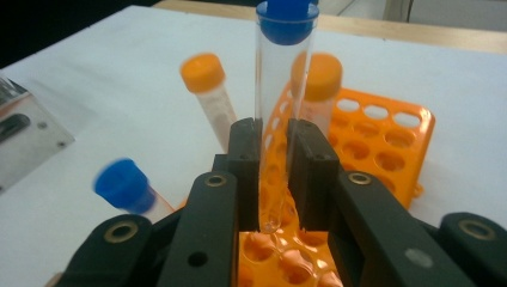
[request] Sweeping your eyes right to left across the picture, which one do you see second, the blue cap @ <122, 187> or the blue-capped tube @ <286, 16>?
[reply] The blue cap
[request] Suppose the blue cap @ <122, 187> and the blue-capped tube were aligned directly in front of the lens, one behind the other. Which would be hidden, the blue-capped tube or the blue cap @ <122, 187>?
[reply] The blue cap
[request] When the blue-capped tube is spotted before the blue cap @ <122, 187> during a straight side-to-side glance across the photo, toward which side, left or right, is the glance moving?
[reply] Left
